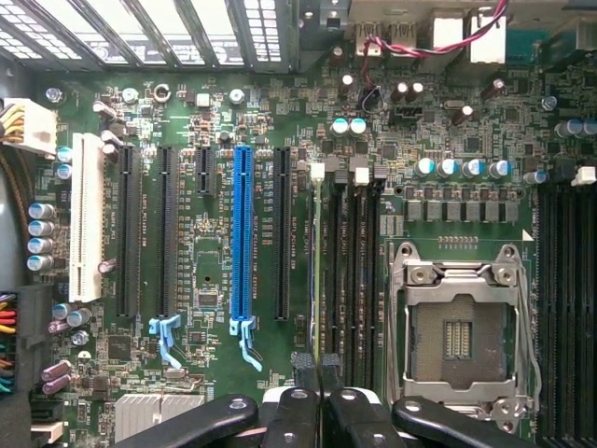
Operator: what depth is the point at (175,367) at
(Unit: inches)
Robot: 7.4 inches.
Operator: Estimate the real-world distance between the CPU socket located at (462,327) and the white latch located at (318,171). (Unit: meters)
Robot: 0.115 meters.
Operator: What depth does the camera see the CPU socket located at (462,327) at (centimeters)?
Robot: 19.8 centimeters.
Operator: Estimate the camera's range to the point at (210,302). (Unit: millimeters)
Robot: 201 millimeters.
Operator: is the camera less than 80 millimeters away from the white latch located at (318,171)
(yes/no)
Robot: No.
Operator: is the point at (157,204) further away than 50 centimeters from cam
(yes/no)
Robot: No.
